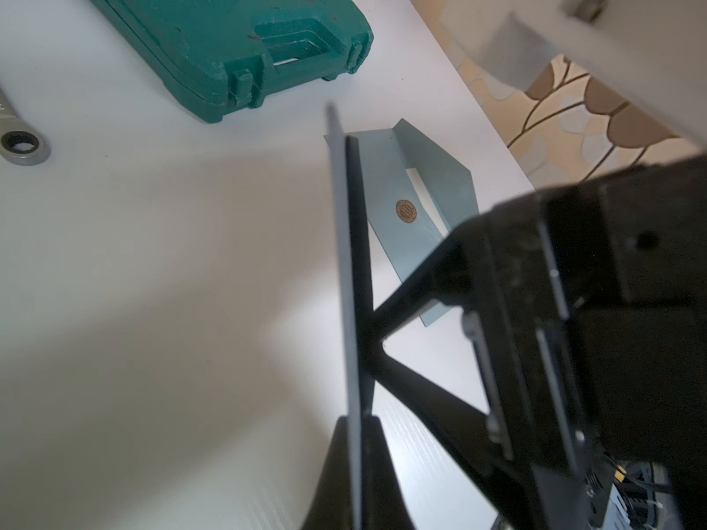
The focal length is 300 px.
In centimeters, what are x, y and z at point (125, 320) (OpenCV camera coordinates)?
(-13.8, 3.2, 18.2)

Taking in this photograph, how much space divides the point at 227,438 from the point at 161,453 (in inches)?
1.34

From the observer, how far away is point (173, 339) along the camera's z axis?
0.190 m

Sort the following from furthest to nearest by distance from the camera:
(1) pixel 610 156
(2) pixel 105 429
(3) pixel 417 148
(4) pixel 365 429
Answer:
(1) pixel 610 156
(3) pixel 417 148
(2) pixel 105 429
(4) pixel 365 429

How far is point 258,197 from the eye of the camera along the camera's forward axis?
0.255 metres

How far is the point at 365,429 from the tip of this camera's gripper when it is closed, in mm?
12

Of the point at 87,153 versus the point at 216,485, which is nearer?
the point at 216,485

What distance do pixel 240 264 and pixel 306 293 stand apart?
5.5 cm

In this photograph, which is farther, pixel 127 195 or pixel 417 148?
pixel 417 148

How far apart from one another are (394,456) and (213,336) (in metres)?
0.158

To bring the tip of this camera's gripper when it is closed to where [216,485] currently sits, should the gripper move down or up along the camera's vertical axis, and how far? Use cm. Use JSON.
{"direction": "down", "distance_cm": 7.0}

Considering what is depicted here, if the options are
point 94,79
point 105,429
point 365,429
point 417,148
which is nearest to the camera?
point 365,429

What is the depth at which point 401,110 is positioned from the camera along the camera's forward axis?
16.22 inches

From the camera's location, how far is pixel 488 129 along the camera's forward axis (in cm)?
52.2

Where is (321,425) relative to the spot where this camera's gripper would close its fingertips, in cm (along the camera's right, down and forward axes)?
(-2.4, 5.7, 11.6)

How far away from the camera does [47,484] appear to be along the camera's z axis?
0.145 m

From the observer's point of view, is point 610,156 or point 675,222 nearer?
point 675,222

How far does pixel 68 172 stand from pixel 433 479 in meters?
0.333

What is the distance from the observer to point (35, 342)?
0.161m

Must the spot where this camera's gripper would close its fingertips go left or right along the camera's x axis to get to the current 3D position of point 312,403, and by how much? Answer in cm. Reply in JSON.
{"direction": "left", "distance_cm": 3.2}

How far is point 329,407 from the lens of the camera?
0.218 metres

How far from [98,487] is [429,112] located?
0.501m

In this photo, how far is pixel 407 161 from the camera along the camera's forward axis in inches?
14.59

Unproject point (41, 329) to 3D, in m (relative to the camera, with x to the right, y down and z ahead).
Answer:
(-0.170, 0.033, 0.164)

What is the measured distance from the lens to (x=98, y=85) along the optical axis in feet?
0.749

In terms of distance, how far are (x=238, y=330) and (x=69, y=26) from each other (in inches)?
10.32

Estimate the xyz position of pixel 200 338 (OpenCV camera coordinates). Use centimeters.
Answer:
(-10.0, 4.6, 19.7)
